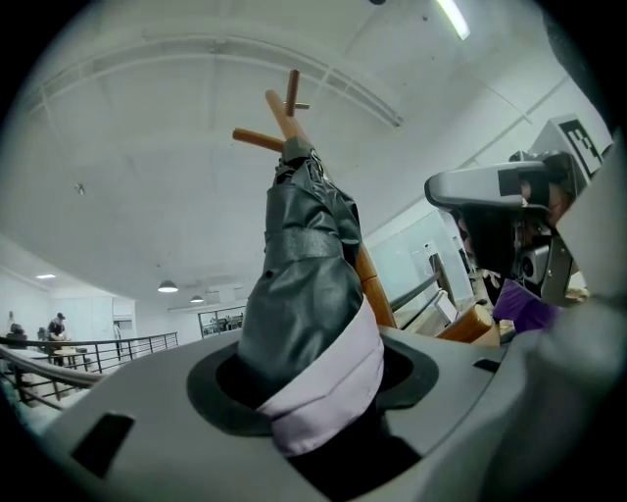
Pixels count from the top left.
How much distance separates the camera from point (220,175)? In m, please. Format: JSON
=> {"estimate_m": 2.224}
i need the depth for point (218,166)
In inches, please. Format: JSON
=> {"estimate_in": 80.7}
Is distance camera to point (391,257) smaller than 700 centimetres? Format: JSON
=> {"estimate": true}
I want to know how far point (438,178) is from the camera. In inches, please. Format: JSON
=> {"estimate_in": 3.6}
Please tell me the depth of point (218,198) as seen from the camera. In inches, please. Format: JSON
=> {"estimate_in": 105.5}
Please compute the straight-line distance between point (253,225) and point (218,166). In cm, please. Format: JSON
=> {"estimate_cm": 192.4}
